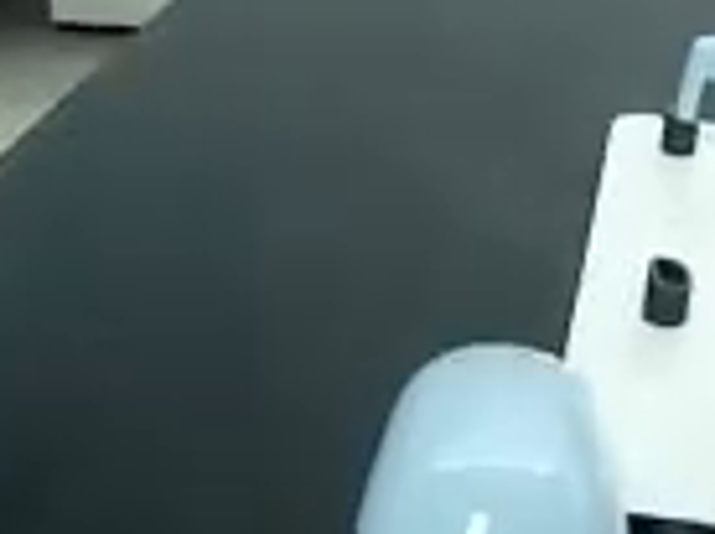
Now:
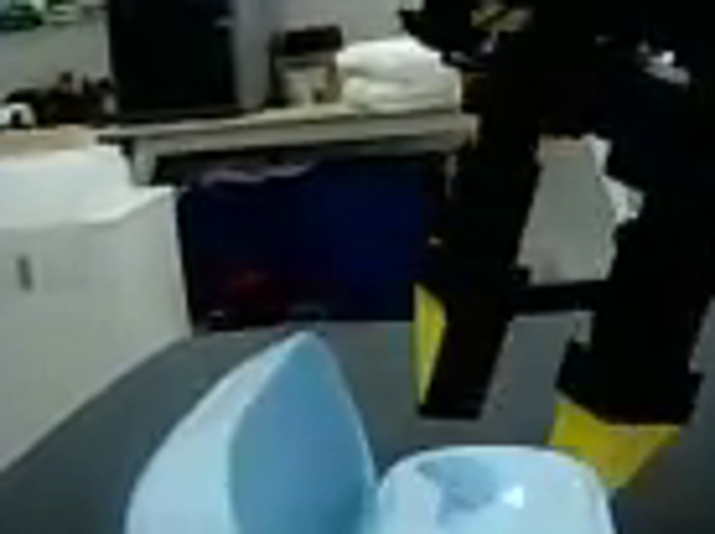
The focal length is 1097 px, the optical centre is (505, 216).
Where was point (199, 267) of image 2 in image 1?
out of view
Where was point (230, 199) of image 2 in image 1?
out of view
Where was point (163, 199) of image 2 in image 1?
out of view
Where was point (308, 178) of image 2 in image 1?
out of view
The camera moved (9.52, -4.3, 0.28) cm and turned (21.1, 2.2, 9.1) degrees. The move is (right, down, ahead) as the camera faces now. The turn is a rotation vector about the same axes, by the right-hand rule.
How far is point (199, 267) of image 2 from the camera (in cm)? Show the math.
Match in image 1: out of view, so can't triangulate
Estimated depth ≈ 274.2 cm
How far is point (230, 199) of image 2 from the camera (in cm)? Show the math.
Match in image 1: out of view, so can't triangulate
Estimated depth ≈ 273.1 cm
